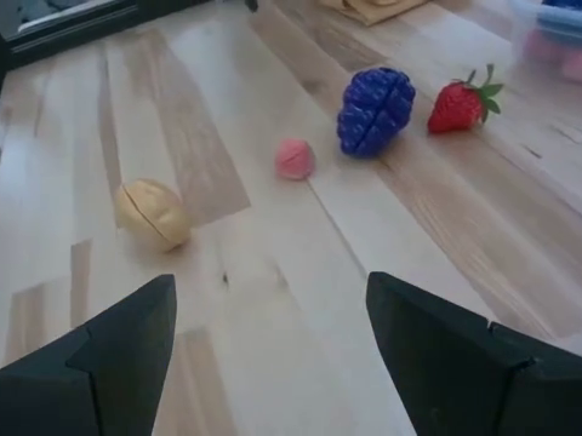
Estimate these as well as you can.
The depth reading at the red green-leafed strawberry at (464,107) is 27 cm.
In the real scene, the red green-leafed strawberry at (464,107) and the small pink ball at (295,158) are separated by 12 cm, point to point.
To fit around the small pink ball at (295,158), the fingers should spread 3 cm.
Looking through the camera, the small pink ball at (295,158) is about 27 cm away.
